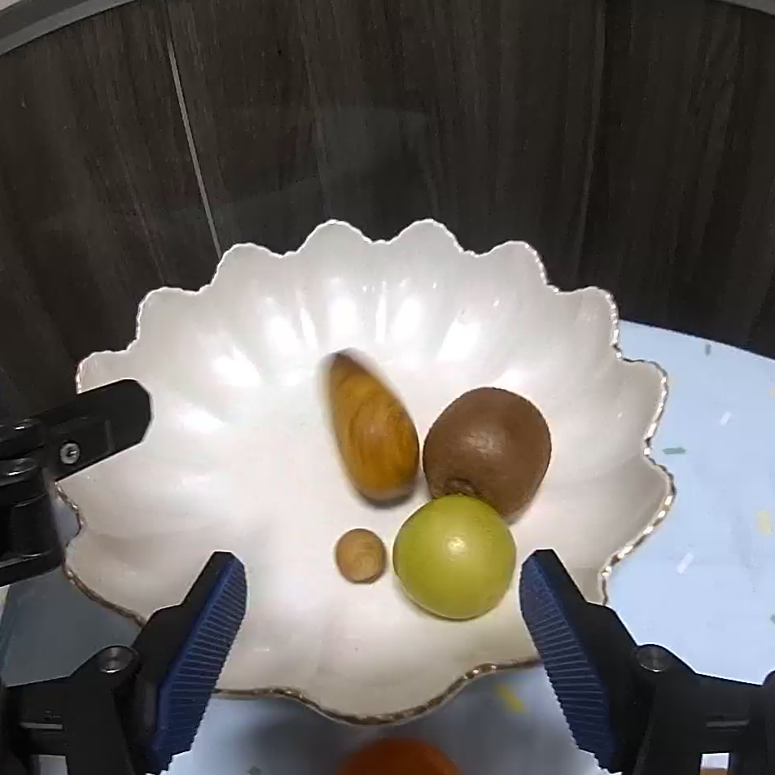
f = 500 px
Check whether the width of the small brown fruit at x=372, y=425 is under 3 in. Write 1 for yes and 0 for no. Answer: 1
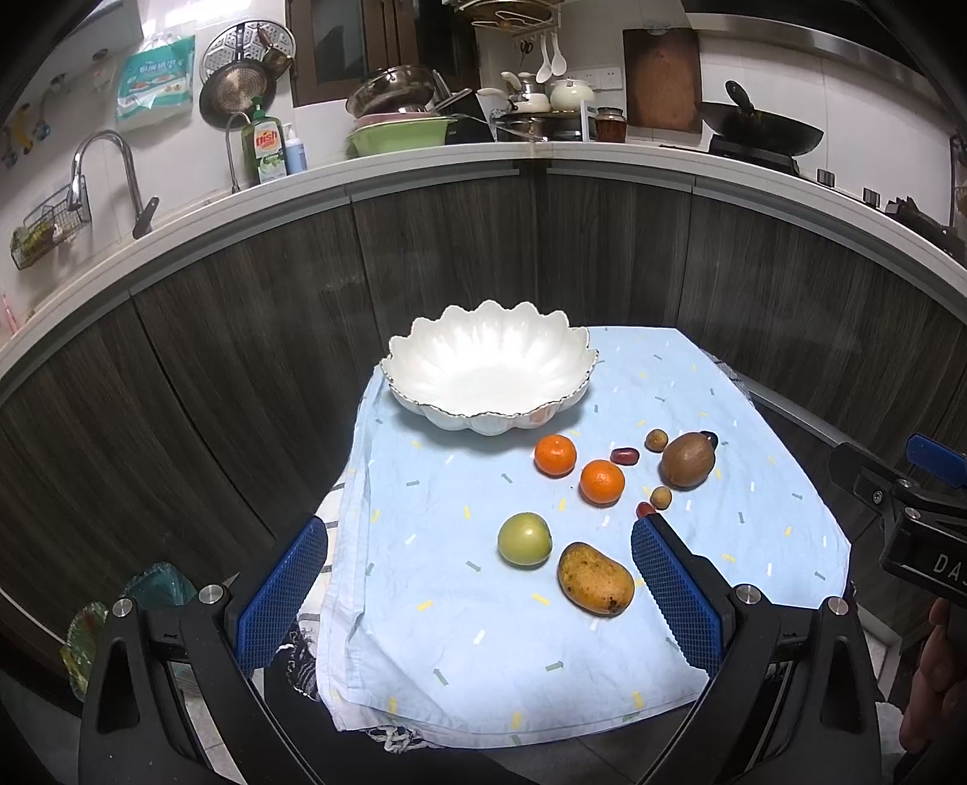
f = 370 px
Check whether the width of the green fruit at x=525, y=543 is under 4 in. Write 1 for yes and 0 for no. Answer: 1
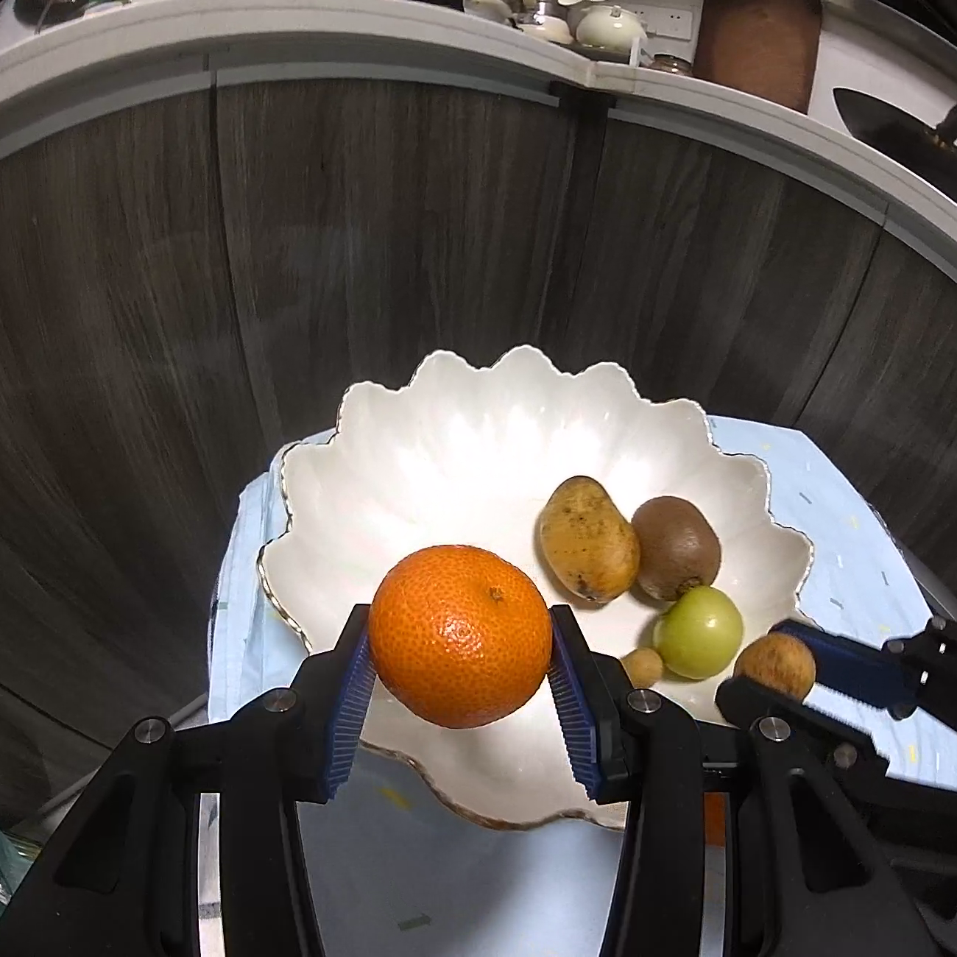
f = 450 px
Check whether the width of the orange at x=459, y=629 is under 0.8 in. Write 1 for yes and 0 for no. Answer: 0
